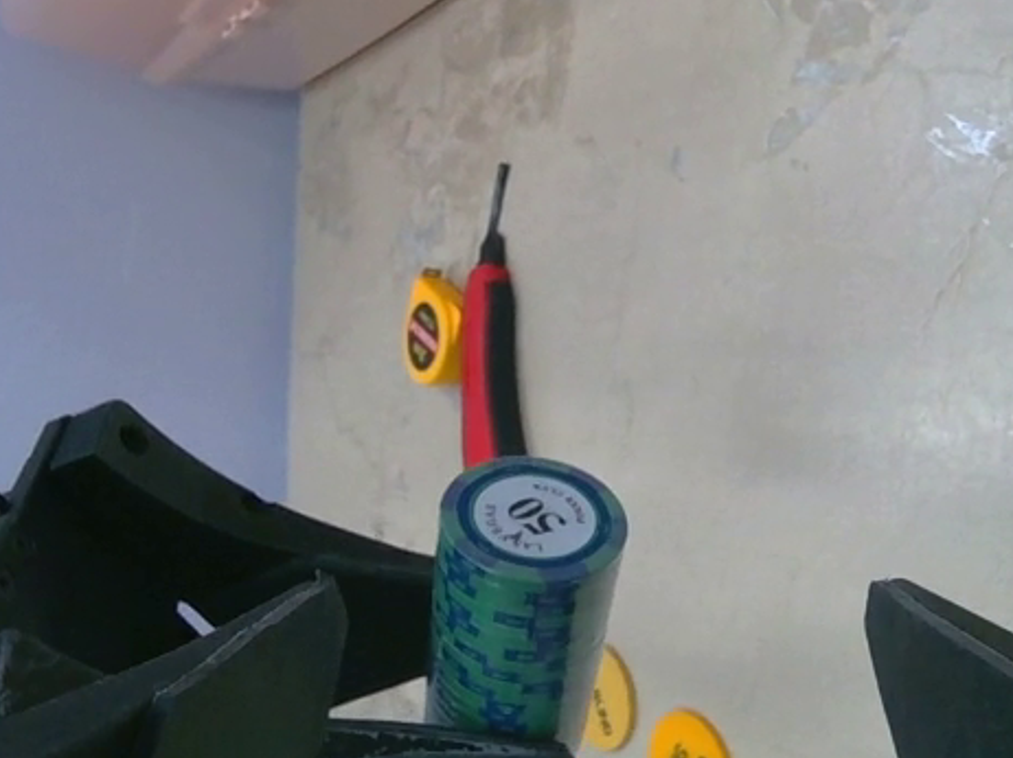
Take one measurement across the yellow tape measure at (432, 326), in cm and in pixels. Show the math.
True size ≈ 6.7 cm
Endpoints: (430, 384), (435, 270)
Size in the image = √((435 − 430)² + (384 − 270)²) = 114 px
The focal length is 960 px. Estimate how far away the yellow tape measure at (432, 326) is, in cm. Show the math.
Distance from the camera = focal length × true size / size in the image = 960 × 6.7 / 114 = 56.4 cm
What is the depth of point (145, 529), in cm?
21.1
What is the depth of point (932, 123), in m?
0.312
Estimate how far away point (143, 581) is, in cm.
21.6
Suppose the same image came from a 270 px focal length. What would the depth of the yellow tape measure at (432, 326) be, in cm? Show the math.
Distance from the camera = focal length × true size / size in the image = 270 × 6.7 / 114 = 15.9 cm
